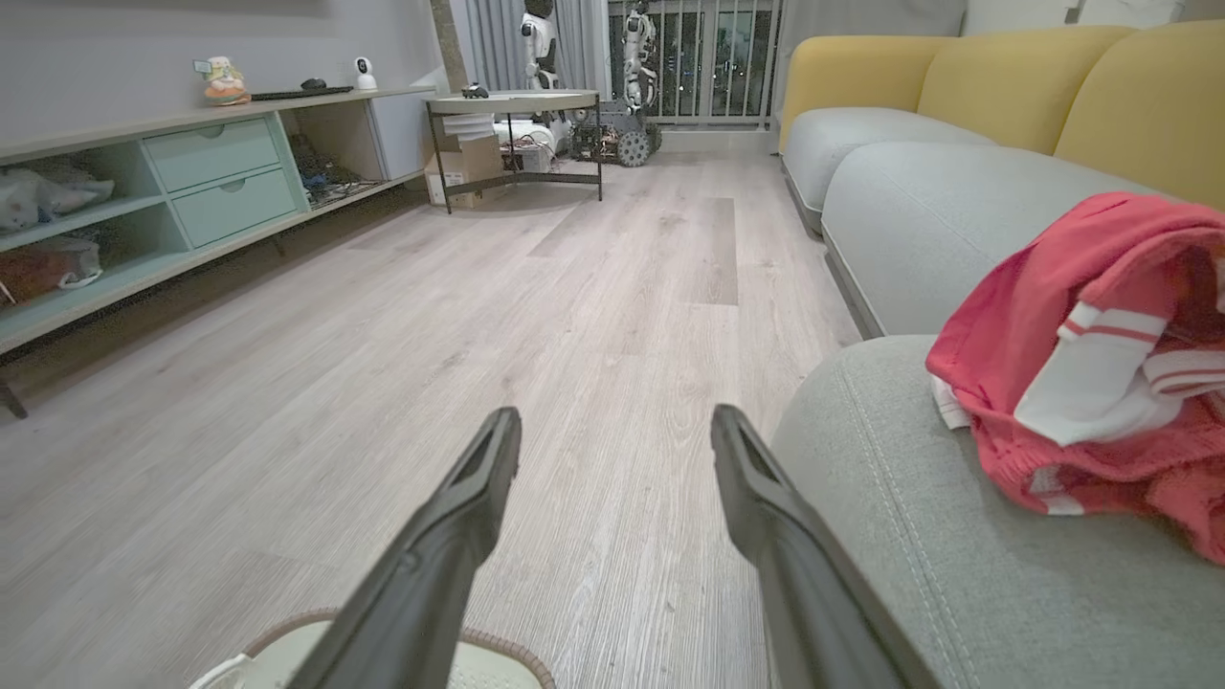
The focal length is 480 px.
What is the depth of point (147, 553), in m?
0.701
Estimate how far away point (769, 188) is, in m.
2.548
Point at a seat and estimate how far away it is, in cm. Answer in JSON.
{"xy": [1035, 599], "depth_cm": 23.4}
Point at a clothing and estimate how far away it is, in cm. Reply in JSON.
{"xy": [1078, 355], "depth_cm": 23.4}
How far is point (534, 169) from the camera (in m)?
2.940
